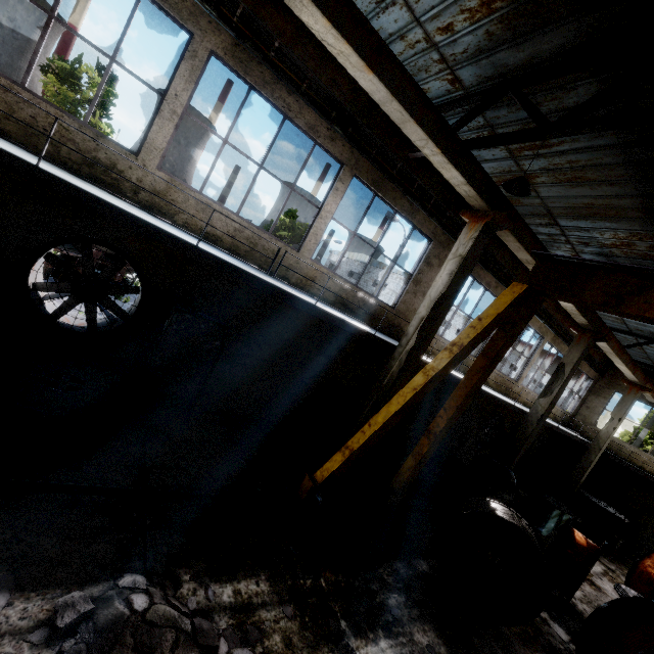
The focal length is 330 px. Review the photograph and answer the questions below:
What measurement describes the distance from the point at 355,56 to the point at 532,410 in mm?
12867

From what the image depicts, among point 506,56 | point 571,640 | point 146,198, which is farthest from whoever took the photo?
point 571,640

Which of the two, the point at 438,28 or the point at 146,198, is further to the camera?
the point at 146,198

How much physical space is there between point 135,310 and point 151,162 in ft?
10.5

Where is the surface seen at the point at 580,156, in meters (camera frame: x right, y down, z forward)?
(5.51, -3.70, 7.10)

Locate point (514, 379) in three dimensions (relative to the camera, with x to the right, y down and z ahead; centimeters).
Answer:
(967, 271, 1686)

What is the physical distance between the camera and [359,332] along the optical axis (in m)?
7.72

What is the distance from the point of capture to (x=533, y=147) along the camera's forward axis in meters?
7.52

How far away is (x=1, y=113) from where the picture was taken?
18.3ft

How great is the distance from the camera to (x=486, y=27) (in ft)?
18.0

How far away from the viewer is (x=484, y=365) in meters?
7.16

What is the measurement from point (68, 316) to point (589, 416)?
1073 inches

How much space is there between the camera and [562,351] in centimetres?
1773

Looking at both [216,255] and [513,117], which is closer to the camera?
[216,255]

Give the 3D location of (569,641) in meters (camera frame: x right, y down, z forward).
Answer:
(5.62, 7.27, 7.57)

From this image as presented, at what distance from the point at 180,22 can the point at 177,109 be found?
4.90 feet

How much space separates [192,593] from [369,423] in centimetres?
408

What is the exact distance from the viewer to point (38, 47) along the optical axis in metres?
5.58

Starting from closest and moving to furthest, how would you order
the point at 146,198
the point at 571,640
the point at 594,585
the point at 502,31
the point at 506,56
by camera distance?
the point at 502,31 → the point at 506,56 → the point at 146,198 → the point at 571,640 → the point at 594,585

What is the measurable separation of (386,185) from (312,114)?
280 cm

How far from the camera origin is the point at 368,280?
44.7m

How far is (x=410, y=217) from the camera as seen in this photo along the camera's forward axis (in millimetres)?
10195

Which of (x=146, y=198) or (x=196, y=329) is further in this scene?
(x=196, y=329)
